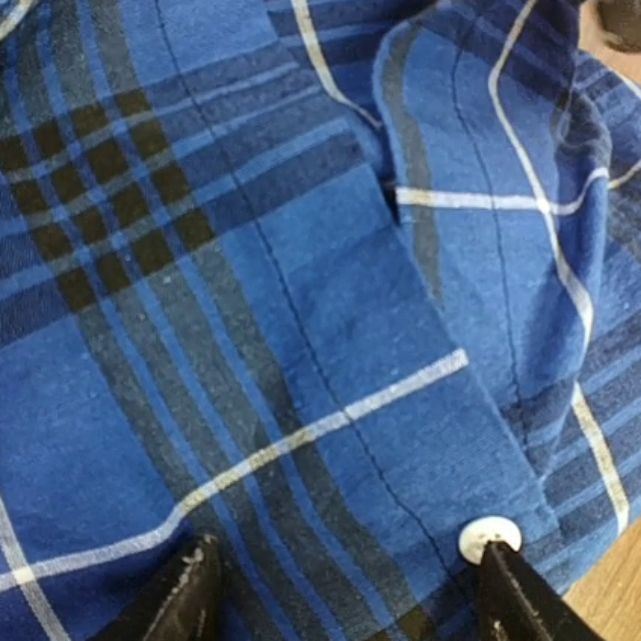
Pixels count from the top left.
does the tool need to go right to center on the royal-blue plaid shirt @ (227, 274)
No.
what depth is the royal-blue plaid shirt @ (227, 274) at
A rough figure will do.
The royal-blue plaid shirt @ (227, 274) sits 4 inches from the camera.
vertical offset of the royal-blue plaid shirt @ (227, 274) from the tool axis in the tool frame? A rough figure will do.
In tool coordinates, the vertical delta from the gripper's pointing axis to the royal-blue plaid shirt @ (227, 274) is 2 inches up.
